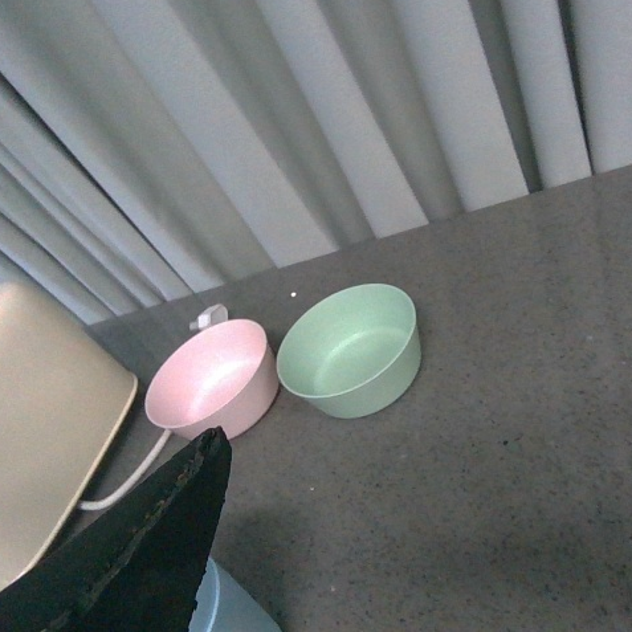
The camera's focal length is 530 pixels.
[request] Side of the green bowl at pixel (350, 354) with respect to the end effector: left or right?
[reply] left
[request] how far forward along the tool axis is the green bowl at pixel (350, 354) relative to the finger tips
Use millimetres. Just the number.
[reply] 302
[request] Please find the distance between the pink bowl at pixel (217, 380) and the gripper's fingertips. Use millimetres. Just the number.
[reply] 429
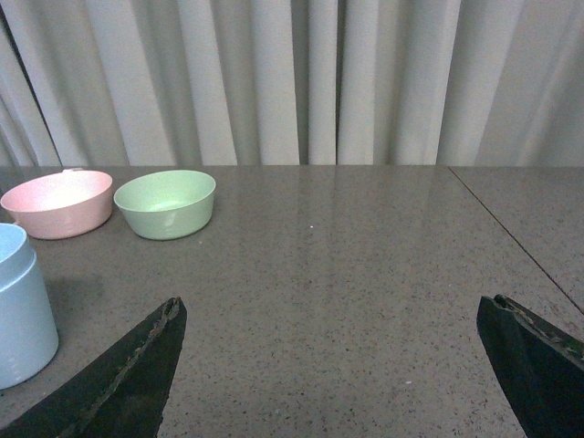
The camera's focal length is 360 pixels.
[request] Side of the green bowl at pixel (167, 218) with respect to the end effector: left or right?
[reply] left
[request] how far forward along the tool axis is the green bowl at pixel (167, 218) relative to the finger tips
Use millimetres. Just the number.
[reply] 266
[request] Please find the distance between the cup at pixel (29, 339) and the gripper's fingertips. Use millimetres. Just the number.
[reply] 246
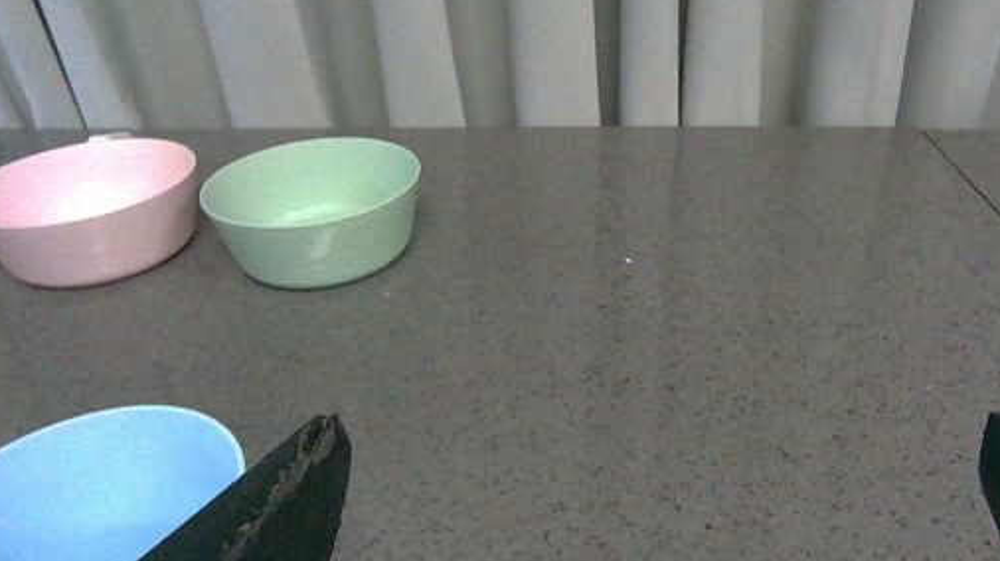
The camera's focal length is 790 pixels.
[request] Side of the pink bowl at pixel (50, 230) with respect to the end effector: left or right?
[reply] left
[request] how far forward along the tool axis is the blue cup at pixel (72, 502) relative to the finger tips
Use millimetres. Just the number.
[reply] 72
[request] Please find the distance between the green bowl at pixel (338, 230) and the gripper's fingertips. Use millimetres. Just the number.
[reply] 322
